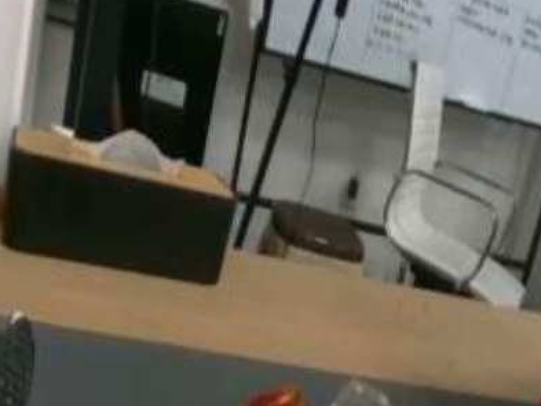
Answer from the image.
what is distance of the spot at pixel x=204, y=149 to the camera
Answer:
2.878 m
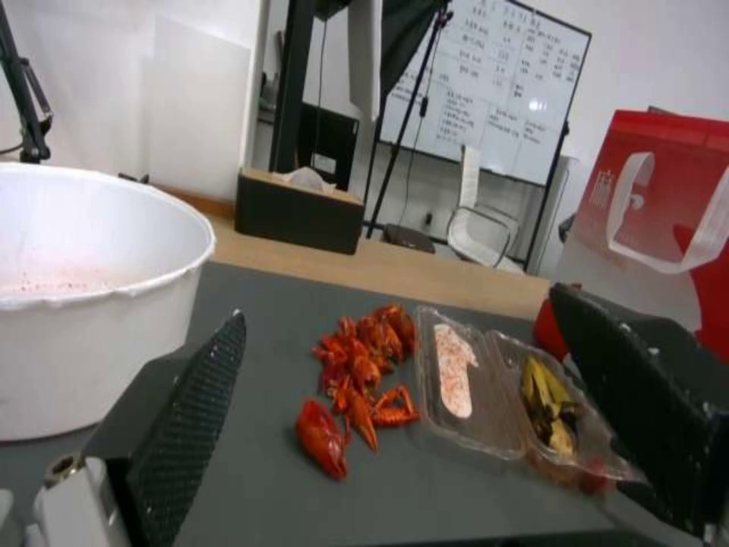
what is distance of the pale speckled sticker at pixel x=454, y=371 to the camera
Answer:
0.422 m
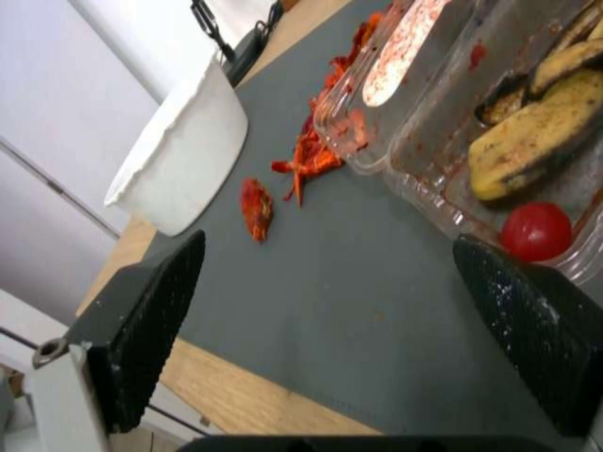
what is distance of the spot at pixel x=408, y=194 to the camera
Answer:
0.175 m
